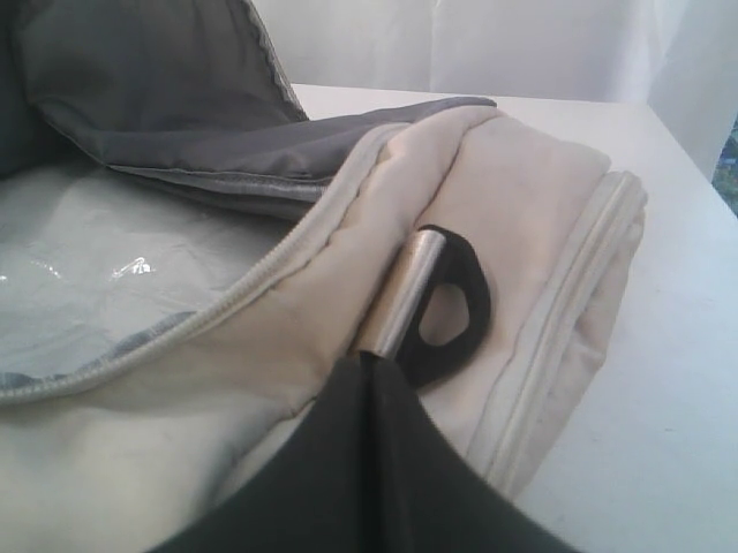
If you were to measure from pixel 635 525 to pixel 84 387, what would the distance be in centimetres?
25.8

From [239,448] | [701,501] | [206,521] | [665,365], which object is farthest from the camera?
[665,365]

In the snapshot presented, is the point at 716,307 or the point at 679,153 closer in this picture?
the point at 716,307

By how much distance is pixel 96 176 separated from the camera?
35.8cm

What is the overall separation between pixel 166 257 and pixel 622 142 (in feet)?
1.656

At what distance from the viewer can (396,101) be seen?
694 millimetres

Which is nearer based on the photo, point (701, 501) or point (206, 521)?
point (206, 521)

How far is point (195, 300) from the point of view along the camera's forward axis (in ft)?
0.915

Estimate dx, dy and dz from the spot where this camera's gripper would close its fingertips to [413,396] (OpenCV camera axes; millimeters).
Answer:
(9, -7, -21)

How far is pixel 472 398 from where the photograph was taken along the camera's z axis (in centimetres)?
14.7

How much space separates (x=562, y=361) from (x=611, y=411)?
0.189 m

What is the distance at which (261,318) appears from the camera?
0.487 ft

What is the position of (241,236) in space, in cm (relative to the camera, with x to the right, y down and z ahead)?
(-7.0, -0.9, 31.8)

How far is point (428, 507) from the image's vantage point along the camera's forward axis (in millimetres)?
68

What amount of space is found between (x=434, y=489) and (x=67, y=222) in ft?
1.024

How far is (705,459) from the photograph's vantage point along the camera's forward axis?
302 millimetres

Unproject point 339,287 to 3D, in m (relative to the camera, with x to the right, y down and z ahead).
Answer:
(-0.008, 0.010, 0.159)

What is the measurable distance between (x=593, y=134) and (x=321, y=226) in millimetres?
546

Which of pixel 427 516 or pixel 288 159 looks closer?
pixel 427 516

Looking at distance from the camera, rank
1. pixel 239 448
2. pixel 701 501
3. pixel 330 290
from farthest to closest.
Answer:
pixel 701 501
pixel 330 290
pixel 239 448

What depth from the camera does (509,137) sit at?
0.666ft

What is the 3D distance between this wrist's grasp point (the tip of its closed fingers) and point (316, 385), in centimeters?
3.6

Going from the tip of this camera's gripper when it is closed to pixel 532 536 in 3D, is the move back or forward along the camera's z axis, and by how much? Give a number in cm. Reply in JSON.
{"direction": "back", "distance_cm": 5.7}

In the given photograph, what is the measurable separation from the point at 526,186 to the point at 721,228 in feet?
1.233

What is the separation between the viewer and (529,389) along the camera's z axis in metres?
0.149

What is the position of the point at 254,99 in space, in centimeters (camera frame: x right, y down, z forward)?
(-9.7, -13.2, 49.1)

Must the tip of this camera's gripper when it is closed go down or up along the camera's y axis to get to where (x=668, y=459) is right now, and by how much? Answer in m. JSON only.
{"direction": "down", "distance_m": 0.076}
